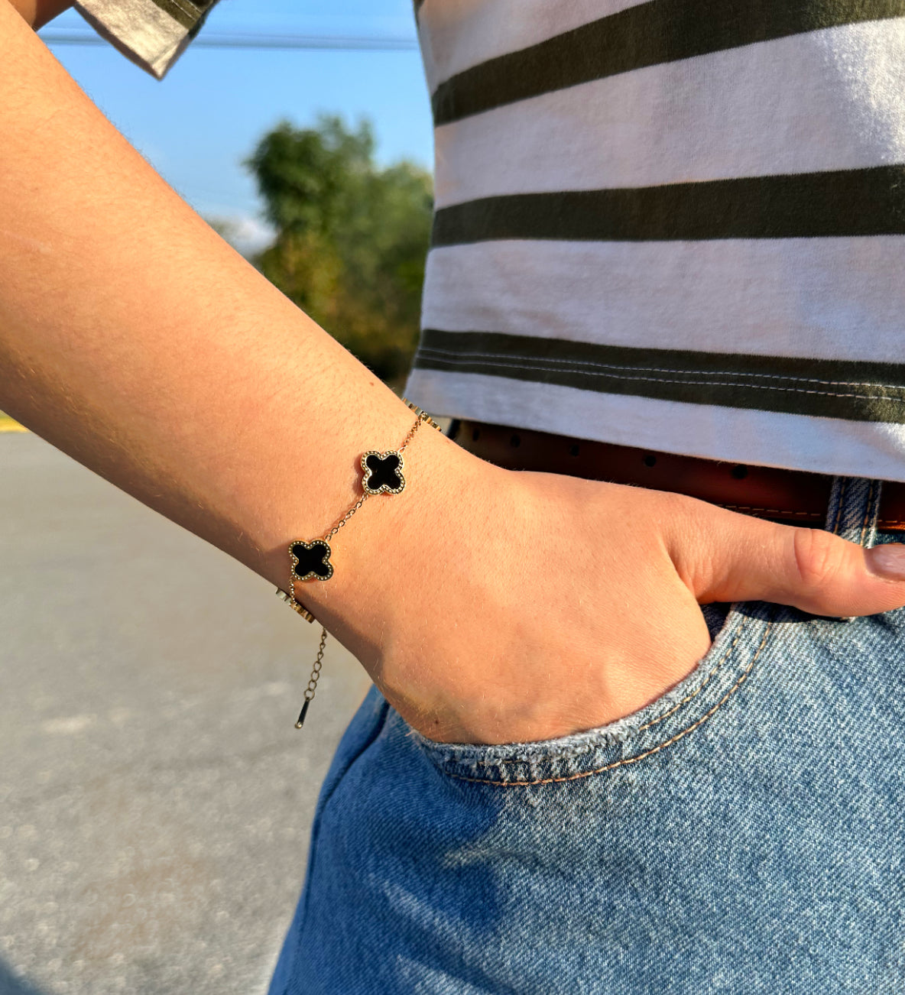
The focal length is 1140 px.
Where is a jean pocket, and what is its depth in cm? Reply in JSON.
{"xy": [624, 730], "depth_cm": 28.5}
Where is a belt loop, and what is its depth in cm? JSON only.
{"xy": [854, 508], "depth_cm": 30.1}
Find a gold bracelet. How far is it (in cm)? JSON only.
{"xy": [321, 549], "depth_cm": 29.6}
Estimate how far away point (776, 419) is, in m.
0.302
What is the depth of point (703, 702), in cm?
28.8
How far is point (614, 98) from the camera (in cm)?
32.6
